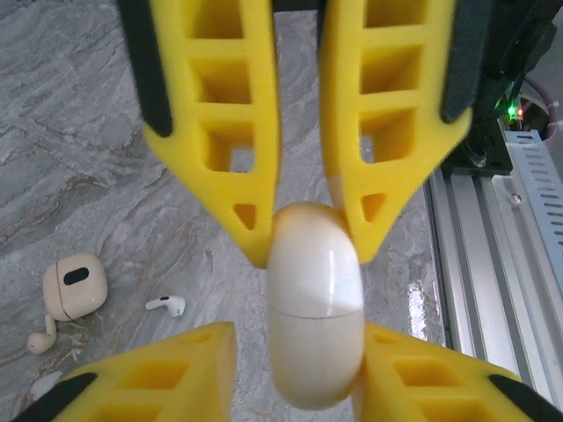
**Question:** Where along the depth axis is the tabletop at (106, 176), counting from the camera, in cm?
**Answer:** roughly 36.5 centimeters

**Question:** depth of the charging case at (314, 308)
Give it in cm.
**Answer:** roughly 6.6 centimeters

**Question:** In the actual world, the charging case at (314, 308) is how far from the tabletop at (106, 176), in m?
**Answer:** roughly 0.363 meters

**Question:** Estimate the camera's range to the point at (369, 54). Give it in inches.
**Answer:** roughly 2.5 inches

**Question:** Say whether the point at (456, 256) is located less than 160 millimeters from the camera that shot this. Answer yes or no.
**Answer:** no

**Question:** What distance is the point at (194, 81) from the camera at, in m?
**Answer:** roughly 0.064 meters

